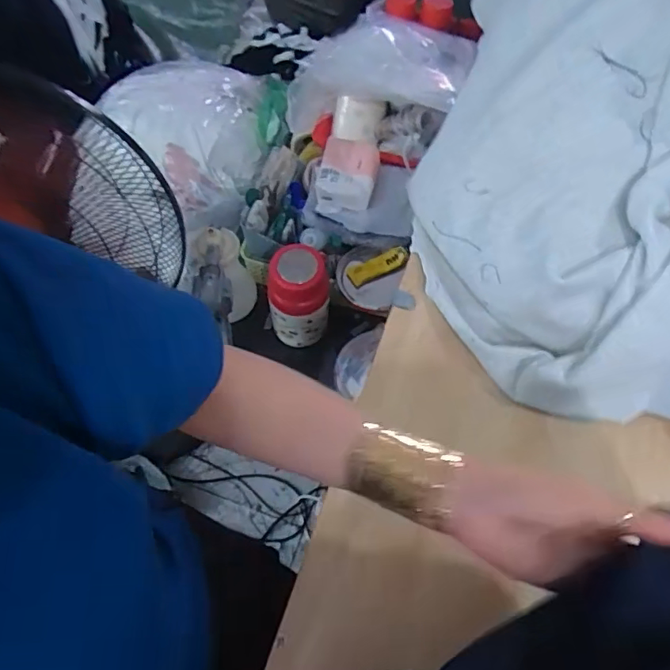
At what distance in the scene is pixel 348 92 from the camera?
97.8 cm

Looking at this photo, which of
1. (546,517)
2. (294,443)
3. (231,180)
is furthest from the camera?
(231,180)

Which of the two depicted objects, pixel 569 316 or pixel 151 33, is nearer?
pixel 569 316

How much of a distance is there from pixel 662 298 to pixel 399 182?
0.563 meters

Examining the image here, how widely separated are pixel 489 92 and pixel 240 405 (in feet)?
1.608

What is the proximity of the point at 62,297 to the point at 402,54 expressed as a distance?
871 mm

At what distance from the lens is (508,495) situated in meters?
0.305

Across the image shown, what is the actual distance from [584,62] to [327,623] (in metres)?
0.616

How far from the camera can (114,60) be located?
1944 mm

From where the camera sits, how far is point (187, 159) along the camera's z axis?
129.4cm

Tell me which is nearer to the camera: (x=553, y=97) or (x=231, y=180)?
(x=553, y=97)

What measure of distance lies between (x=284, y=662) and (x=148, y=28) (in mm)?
2530

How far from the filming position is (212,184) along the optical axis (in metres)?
1.302

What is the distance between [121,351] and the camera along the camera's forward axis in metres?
0.248

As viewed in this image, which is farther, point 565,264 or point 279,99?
point 279,99

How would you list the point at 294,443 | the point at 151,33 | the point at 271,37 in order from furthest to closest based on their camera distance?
the point at 151,33 > the point at 271,37 > the point at 294,443

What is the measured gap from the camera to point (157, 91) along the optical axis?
4.502ft

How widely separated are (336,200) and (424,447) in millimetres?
654

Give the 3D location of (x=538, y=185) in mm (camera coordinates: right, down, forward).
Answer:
(214, -157, 558)

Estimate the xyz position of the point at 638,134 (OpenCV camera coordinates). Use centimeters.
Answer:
(31.7, -20.9, 55.2)

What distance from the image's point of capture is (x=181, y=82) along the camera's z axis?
1.448 m

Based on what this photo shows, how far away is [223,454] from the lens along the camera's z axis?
1.292 m

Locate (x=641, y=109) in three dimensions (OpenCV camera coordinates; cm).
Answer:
(32.1, -23.6, 55.6)
